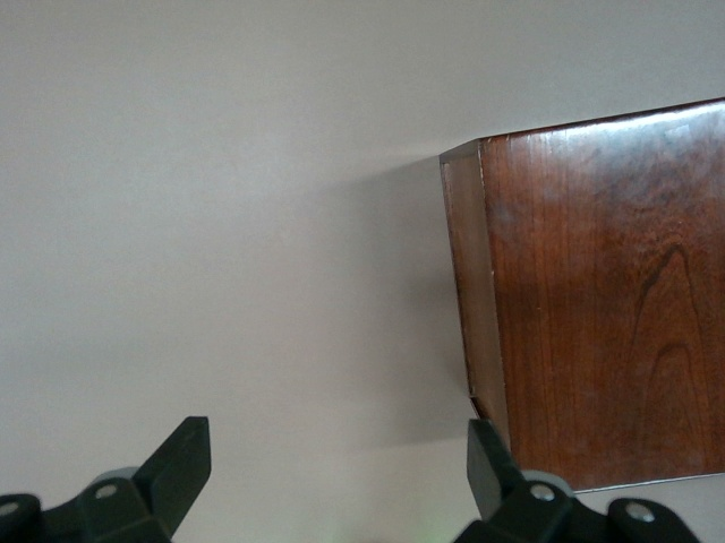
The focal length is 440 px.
The camera is separated from the box at <599, 306> by 38.5 centimetres.
Point <168, 454> lies at roughly 12.3 centimetres from the camera.
The camera sees point <401, 388> at a depth of 63.4 centimetres.
Of point <179, 308> and point <677, 191>, the more remote from the camera is point <179, 308>.
The estimated depth of point <87, 68> from the camera is 55.1 centimetres.
The distance between the lens and point <257, 318> is 61.6 centimetres.
Point <75, 102> appears at a camera distance of 55.9 centimetres.
The distance separating the box at <599, 306> and point <401, 388> is roughly 32.3 centimetres.
